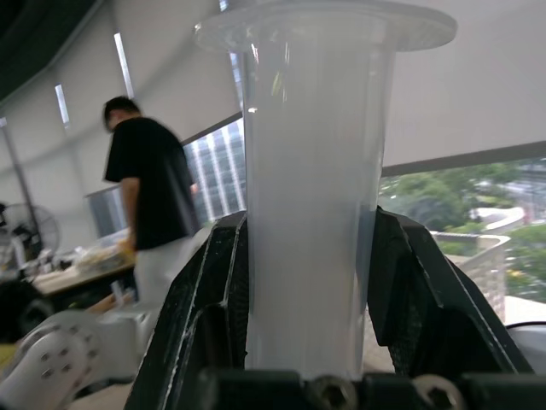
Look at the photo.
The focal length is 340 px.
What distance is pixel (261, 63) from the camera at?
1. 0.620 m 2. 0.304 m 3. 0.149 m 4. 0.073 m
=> 4. 0.073 m
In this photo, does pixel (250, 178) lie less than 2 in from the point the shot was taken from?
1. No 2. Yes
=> 1. No
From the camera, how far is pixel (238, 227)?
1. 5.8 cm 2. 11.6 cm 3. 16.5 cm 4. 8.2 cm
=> 4. 8.2 cm
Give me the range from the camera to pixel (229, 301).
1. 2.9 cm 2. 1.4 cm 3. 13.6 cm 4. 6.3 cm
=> 4. 6.3 cm
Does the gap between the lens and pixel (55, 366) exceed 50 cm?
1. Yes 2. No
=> 2. No
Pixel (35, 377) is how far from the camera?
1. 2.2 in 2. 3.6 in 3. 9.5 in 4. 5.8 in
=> 3. 9.5 in
